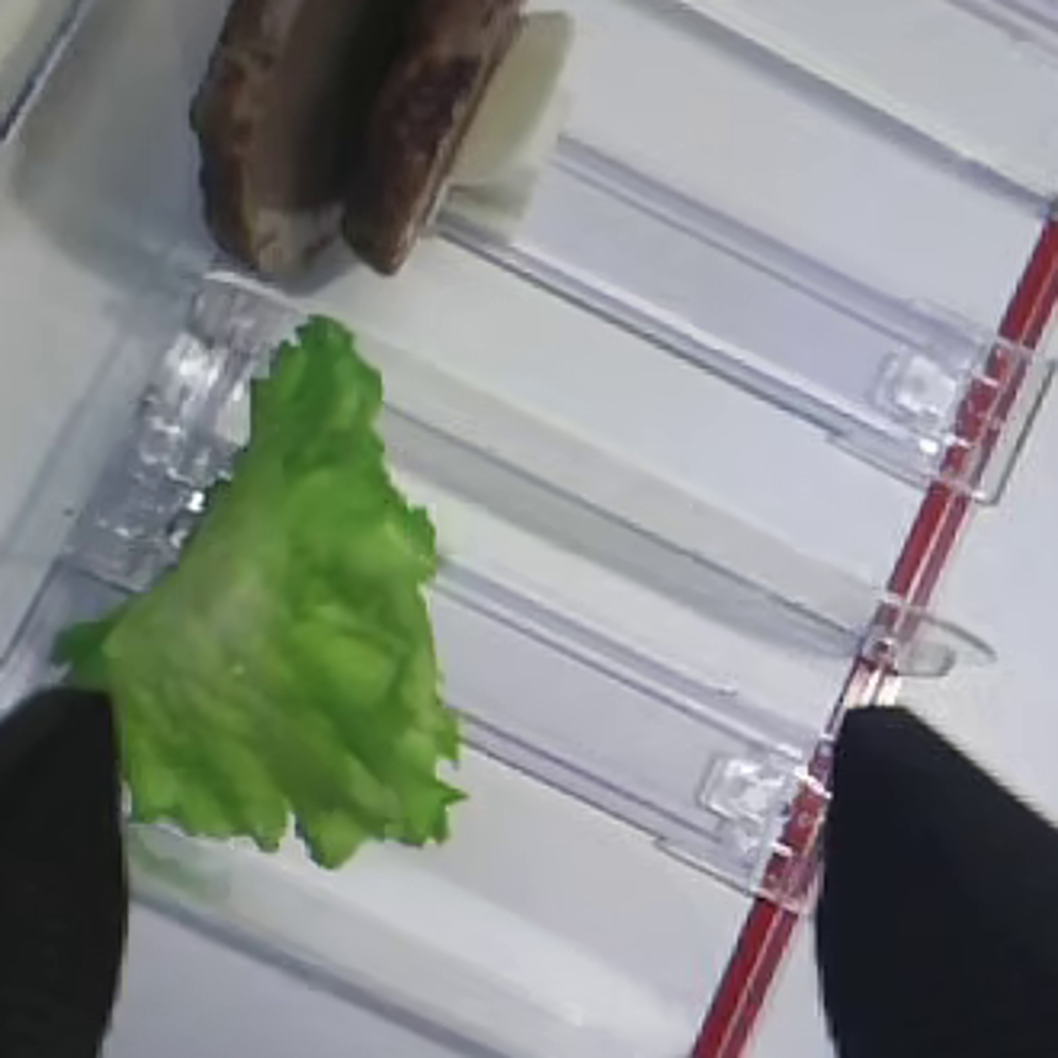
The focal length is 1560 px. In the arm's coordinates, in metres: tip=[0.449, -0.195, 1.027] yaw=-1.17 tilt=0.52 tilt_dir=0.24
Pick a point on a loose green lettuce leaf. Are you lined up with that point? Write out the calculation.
Loose green lettuce leaf: at (280, 633)
Spot straight below the gripper: (405, 719)
Offset right in the picture ≈ -0.021 m
Offset up in the picture ≈ 0.013 m
Picture right, in the arm's axes = (cos(yaw), sin(yaw)) = (cos(-1.17), sin(-1.17)) = (0.390, -0.921)
Picture up, in the arm's axes = (-sin(yaw), cos(yaw)) = (0.921, 0.390)
Move = offset right * picture right + offset up * picture up = -0.021 * (0.390, -0.921) + 0.013 * (0.921, 0.390) = (0.004, 0.024) m
Goal = tip + move = (0.449, -0.195) + (0.004, 0.024) = (0.453, -0.171) m
Distance to move = sqrt(0.004^2 + 0.024^2) = 0.024 m
Lined up (within 0.02 m)? 0.024 >= 0.02, so no
